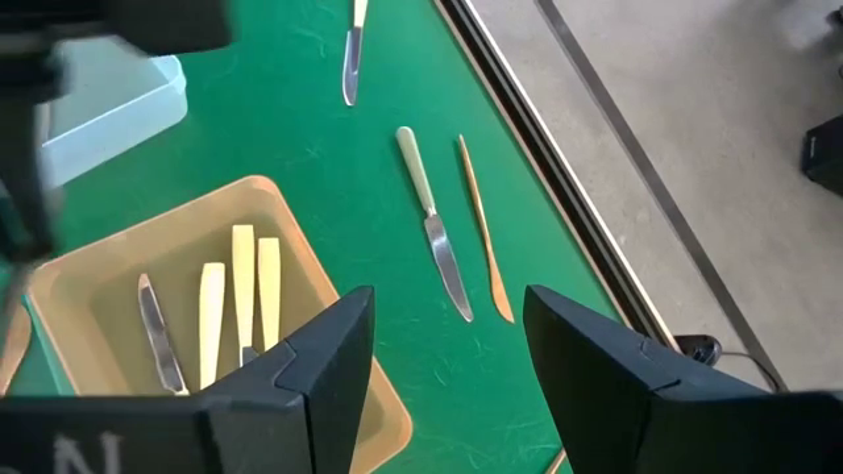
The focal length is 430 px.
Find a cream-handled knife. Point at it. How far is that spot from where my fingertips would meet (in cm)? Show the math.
Where the fingertips would meet: pixel (464, 309), depth ≈ 10.9 cm
Cream-handled knife: pixel (434, 224), depth ≈ 45.5 cm
Forward = object depth - fingertip depth = 45.5 - 10.9 = 34.6 cm
Right of the fingertips ≈ 0.1 cm
Down from the fingertips ≈ -3.1 cm
Straight-line distance = √(forward² + right² + down²) = √(34.6² + 0.1² + (-3.1)²) = 34.7 cm
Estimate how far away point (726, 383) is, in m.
0.063
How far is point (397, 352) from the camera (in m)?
0.411
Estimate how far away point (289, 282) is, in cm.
39.6
